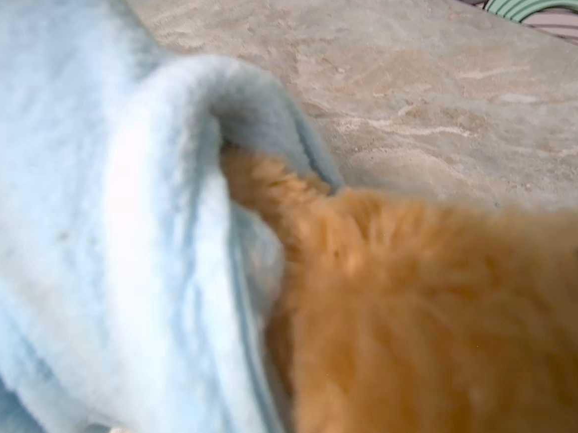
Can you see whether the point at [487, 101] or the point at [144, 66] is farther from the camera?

the point at [487, 101]

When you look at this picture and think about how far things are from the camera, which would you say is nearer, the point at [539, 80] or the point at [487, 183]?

the point at [487, 183]

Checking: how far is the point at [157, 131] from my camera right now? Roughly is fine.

about 6 centimetres

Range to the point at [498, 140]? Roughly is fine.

about 29 centimetres

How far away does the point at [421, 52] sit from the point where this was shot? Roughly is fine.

about 37 centimetres

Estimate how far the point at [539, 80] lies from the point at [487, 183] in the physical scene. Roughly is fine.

about 15 centimetres

